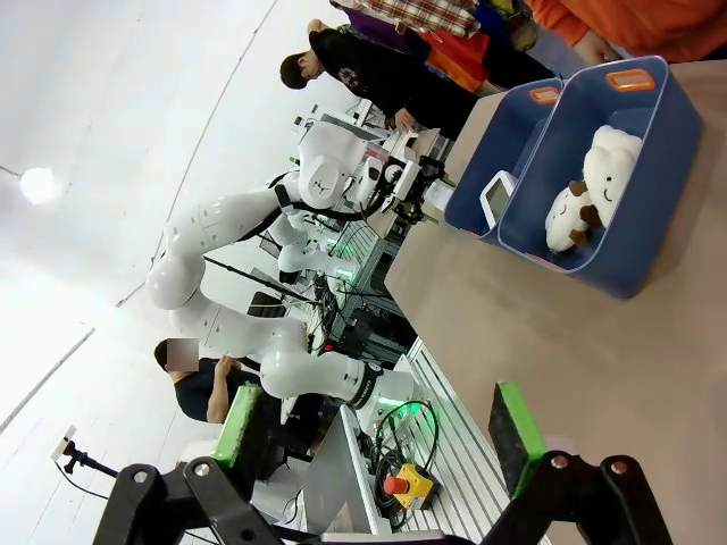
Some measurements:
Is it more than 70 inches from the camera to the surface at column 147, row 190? Yes.
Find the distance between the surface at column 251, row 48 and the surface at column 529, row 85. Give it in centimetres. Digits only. 314.6
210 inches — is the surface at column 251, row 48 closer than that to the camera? Yes.
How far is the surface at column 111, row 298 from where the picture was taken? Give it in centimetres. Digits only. 344.0
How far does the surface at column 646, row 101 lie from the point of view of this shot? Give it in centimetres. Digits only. 41.5
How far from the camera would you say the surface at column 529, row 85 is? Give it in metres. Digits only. 0.603
